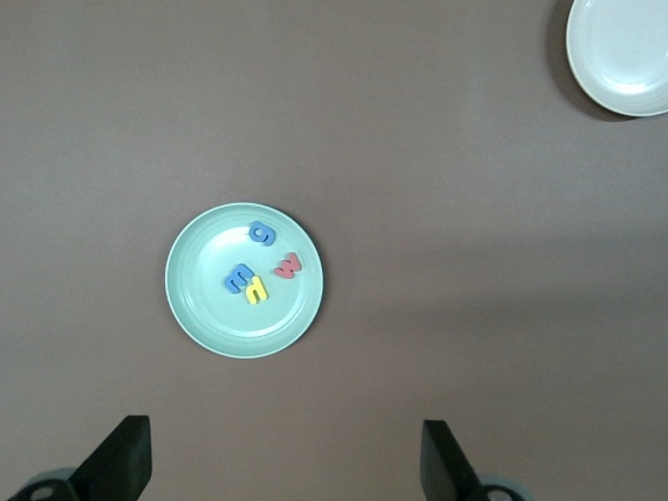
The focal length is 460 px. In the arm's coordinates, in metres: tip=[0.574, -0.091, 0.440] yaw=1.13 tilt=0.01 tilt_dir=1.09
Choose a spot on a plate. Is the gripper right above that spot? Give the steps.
Plate: at (245, 270)
Where the gripper would land: (303, 286)
Offset right in the picture ≈ -0.075 m
Offset up in the picture ≈ 0.023 m
Picture right, in the arm's axes = (cos(yaw), sin(yaw)) = (cos(1.13), sin(1.13)) = (0.427, 0.904)
Picture up, in the arm's axes = (-sin(yaw), cos(yaw)) = (-0.904, 0.427)
Move = offset right * picture right + offset up * picture up = -0.075 * (0.427, 0.904) + 0.023 * (-0.904, 0.427) = (-0.053, -0.058) m
Target = tip + move = (0.574, -0.091) + (-0.053, -0.058) = (0.521, -0.149) m
Distance to move = sqrt((-0.053)^2 + (-0.058)^2) = 0.079 m
Lined up (within 0.02 m)? 0.079 >= 0.02, so no
